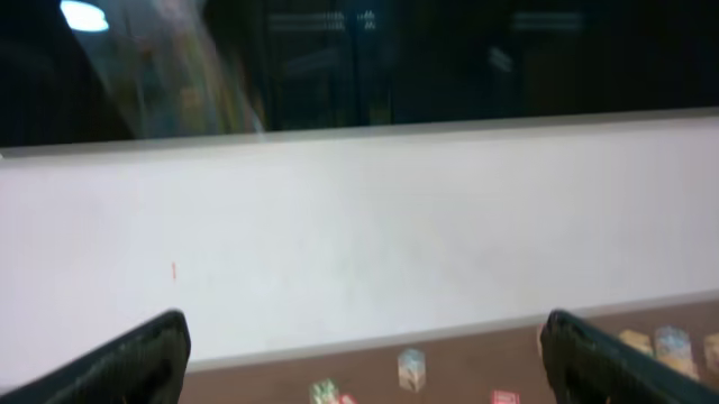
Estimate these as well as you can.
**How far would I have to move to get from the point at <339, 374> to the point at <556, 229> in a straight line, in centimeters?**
roughly 48 cm

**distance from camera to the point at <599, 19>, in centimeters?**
roughly 68 cm

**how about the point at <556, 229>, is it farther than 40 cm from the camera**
yes

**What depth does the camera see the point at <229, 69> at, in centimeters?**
roughly 60 cm

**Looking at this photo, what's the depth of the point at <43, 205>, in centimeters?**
roughly 56 cm

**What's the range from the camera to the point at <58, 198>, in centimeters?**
roughly 57 cm

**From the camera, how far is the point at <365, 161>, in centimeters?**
roughly 63 cm

